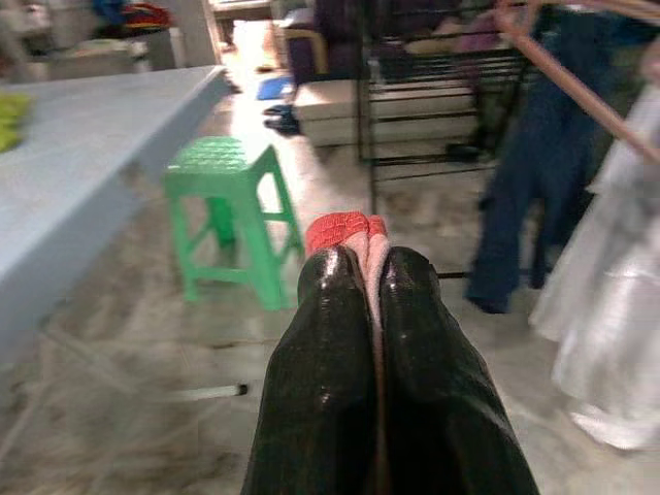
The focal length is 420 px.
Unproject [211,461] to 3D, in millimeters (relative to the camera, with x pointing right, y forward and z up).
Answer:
(-250, 835, -428)

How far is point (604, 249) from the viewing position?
75.6 centimetres

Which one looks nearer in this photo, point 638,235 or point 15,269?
point 15,269

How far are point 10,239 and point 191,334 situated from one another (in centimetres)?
86.4

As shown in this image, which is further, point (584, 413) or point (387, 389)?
point (584, 413)

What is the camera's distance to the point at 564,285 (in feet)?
2.930

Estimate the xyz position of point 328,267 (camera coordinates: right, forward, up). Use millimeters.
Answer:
(-2, 82, -4)

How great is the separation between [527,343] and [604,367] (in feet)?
0.994

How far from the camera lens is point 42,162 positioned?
1.271 feet

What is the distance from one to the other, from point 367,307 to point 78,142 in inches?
18.01

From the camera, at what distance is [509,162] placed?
2.732ft

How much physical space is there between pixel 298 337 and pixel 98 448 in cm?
101.8

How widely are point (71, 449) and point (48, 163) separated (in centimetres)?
74.8

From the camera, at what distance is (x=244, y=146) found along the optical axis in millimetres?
1084

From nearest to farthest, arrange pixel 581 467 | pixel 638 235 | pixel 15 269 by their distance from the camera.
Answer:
pixel 15 269 < pixel 638 235 < pixel 581 467

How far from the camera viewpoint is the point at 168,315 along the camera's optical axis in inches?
45.50

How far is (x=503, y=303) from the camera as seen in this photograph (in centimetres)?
97.6

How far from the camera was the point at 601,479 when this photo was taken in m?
0.770

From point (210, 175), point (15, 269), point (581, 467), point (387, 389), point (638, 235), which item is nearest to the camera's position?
point (387, 389)

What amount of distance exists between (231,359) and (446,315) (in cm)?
102.1

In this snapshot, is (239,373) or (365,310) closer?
(365,310)

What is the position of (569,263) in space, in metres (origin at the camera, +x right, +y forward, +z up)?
(0.480, 0.866, -0.034)

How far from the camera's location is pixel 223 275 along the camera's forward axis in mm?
1123
